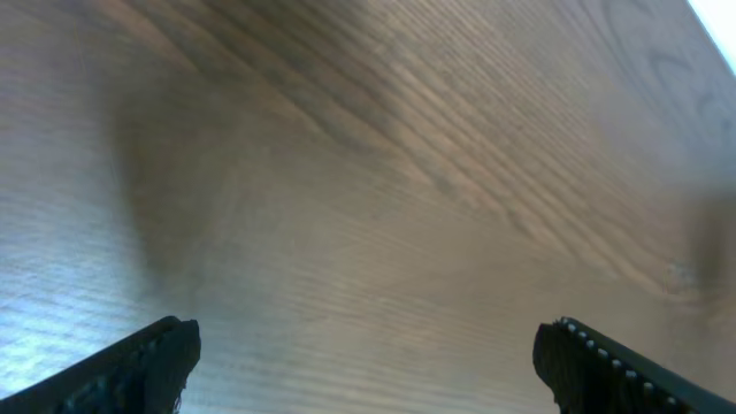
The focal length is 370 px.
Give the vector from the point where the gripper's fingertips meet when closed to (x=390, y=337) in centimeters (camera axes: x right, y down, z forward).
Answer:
(1.4, 5.3, 15.3)

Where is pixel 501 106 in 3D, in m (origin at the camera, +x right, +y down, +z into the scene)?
(0.102, -0.079, 0.291)

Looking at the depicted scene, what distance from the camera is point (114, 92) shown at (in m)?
0.17

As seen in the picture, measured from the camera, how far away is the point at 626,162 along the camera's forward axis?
390 mm

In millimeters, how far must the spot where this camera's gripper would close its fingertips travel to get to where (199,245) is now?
126

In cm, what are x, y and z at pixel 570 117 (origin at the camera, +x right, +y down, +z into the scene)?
(18.1, -8.2, 33.6)

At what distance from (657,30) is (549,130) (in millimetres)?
221

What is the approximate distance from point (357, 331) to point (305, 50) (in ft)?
0.56

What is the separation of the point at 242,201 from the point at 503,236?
20.3cm

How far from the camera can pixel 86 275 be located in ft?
0.54

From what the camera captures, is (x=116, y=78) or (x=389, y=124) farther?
(x=389, y=124)

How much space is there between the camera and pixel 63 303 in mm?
161

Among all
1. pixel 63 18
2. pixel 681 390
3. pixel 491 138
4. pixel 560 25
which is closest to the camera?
pixel 681 390

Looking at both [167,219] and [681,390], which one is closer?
[681,390]

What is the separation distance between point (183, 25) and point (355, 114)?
0.10m

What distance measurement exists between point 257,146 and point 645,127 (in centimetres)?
42.1

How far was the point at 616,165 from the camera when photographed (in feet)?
1.25

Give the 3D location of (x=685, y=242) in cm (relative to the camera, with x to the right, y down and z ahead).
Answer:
(40.4, 4.4, 47.3)

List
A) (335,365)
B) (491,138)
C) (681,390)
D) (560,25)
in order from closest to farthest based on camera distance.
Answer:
1. (681,390)
2. (335,365)
3. (491,138)
4. (560,25)

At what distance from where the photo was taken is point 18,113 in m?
0.15

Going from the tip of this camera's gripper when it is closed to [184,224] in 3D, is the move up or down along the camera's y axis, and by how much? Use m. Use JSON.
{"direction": "up", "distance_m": 0.025}

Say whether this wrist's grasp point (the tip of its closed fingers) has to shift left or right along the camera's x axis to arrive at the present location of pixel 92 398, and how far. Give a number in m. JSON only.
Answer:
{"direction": "left", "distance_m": 0.048}

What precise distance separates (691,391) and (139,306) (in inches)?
7.83

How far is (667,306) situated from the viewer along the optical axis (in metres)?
0.46

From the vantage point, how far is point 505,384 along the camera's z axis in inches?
12.20

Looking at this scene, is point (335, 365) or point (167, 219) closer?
point (167, 219)

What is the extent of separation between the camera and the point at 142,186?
6.83 inches
